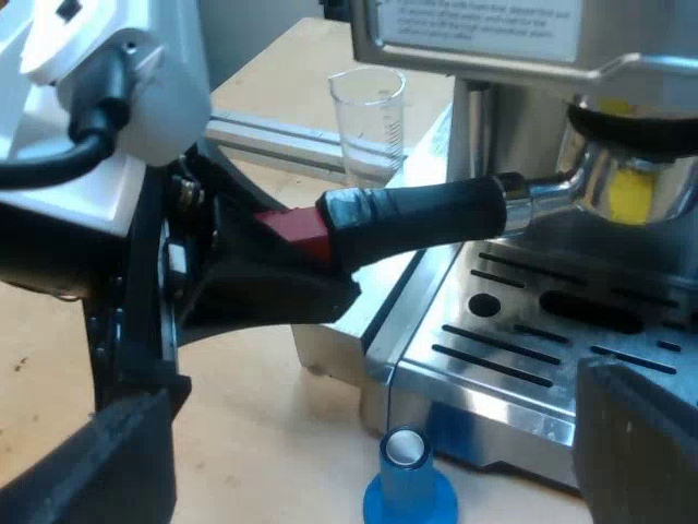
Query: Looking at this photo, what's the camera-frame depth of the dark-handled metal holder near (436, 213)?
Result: Approximately 25.7 cm.
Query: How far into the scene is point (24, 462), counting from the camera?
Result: Approximately 40.8 cm.
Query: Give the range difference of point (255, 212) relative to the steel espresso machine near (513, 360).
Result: Approximately -9.8 cm.
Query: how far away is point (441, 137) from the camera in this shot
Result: Approximately 52.7 cm.
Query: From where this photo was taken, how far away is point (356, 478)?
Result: Approximately 37.9 cm.
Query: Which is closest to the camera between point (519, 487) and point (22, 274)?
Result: Point (22, 274).
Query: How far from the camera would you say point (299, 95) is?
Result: Approximately 69.8 cm.
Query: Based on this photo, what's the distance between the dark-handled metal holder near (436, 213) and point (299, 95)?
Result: Approximately 48.0 cm.
